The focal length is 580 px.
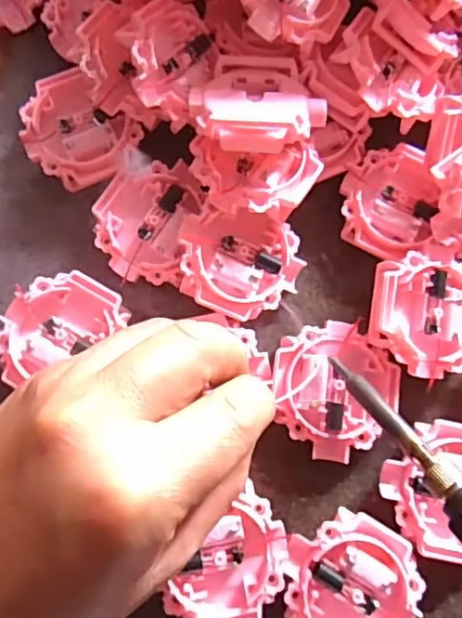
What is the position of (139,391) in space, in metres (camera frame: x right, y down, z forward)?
(-0.026, 0.023, 0.171)

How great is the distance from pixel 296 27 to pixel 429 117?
0.230 feet

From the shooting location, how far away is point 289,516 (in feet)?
0.817

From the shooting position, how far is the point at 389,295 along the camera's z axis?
236 millimetres

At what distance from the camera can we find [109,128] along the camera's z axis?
0.252 m

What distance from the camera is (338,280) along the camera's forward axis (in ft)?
0.864

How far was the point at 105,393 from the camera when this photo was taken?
0.552 ft

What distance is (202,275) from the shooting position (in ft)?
0.778

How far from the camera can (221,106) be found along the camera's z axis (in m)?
0.230

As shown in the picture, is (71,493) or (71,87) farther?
(71,87)

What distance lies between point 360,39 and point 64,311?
0.552ft

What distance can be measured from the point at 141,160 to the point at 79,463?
0.145 m

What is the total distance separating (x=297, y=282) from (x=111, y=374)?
114 millimetres

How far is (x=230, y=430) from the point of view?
0.576 feet

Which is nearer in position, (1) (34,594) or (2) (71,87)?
(1) (34,594)

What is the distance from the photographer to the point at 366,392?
0.223m

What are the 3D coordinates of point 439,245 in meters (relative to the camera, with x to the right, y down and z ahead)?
(0.089, -0.027, 0.248)

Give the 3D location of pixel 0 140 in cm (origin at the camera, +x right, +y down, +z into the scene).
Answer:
(-10.6, -7.7, 26.5)

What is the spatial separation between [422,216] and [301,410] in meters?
0.099

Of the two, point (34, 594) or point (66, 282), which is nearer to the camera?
point (34, 594)

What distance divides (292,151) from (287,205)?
25mm
